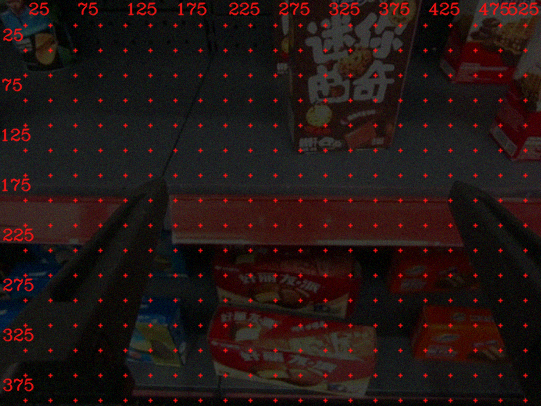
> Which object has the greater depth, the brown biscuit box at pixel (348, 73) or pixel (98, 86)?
Pixel (98, 86)
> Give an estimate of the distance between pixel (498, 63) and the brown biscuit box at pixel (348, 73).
24.3cm
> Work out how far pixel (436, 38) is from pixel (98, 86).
44.5cm
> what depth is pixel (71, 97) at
41.8cm
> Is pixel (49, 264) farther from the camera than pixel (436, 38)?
Yes
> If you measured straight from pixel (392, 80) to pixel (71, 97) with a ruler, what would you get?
35.0cm
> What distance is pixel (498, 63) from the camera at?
40.0cm
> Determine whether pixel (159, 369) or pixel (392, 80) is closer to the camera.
Pixel (392, 80)
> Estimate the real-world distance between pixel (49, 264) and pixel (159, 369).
25.7cm
